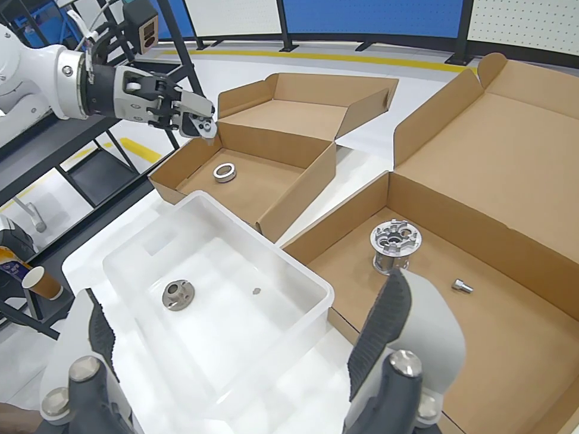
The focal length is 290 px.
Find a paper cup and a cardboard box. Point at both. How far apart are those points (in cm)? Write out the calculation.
Paper cup: at (37, 280), depth ≈ 83.9 cm
Cardboard box: at (280, 125), depth ≈ 57.7 cm
Gap across the image ≈ 77.8 cm
Depth gap = 83.9 - 57.7 = 26.2 cm
Straight-line distance = √(gap across the image² + depth gap²) = √(77.8² + 26.2²) = 82.1 cm
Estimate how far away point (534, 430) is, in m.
0.244
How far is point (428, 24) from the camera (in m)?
1.544
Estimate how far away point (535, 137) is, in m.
0.343
